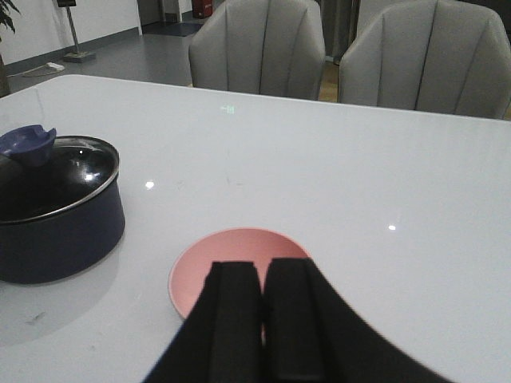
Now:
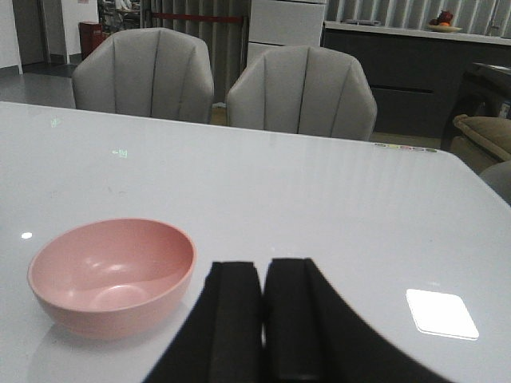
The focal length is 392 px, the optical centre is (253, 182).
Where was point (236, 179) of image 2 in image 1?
[351, 170]
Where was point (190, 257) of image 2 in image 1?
hidden
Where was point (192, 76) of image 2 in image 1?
[303, 42]
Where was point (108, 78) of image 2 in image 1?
[221, 48]
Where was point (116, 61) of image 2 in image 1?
[227, 30]
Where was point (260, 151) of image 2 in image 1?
[377, 134]
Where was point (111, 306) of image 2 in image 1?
hidden
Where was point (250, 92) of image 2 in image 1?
[365, 58]
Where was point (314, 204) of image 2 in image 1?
[440, 206]
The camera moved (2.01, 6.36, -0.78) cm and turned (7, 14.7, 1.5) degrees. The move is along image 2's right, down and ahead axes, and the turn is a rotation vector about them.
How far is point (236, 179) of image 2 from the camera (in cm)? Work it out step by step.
Match in image 1: (351, 170)
Lens distortion: small
Without the rotation = (351, 170) rotated by (-7, -14.7, -1.5) degrees = (249, 217)
Shift in y = 217 - 179 = 38 px
Pixels from centre = 217 - 182 = 35 px
Depth = (focal length * move down - pixels from centre * move ahead) / shift = (392 * 6.36 - 35 * (-0.78)) / 38 = (2493.12 - (-27.3)) / 38 = 2520.42 / 38 = 66.3 cm
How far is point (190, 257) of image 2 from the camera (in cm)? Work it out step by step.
Match in image 1: hidden, so can't triangulate
Depth by eye ≈ 36.0 cm
